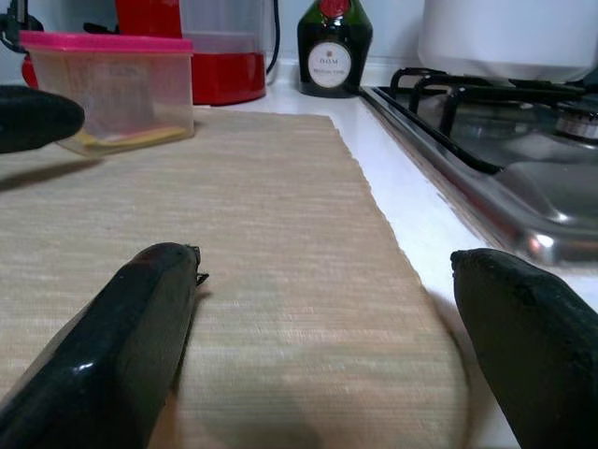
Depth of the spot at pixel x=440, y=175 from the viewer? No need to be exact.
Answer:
About 22 cm from the camera.
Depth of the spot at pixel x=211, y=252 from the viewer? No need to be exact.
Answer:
About 13 cm from the camera.
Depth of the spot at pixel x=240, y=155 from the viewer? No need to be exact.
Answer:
About 24 cm from the camera.
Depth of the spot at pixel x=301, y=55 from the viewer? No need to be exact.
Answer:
About 50 cm from the camera.
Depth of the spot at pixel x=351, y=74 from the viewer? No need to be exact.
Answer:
About 50 cm from the camera.
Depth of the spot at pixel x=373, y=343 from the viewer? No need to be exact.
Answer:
About 10 cm from the camera.
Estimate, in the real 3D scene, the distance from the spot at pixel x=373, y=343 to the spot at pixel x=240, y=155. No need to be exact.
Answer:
Close to 17 cm.
